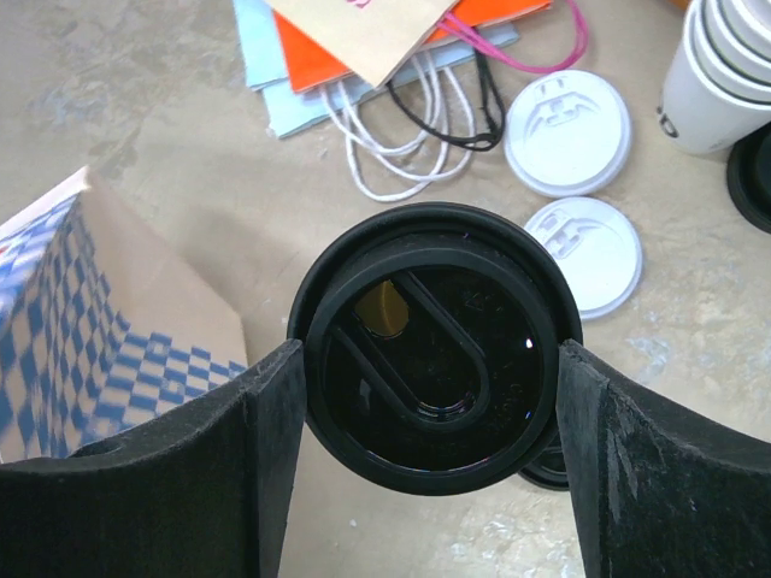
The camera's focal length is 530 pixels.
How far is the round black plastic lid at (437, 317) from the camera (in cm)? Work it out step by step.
Physical size ≈ 8.8 cm
Endpoints: (404, 491), (459, 205)
Size in the image = √((459 - 404)² + (491 - 205)²) = 291 px
Depth = focal length × physical size / size in the image = 530 × 8.8 / 291 = 16.0 cm
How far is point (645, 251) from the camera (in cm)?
38.4
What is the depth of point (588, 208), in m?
0.37
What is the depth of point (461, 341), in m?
0.16
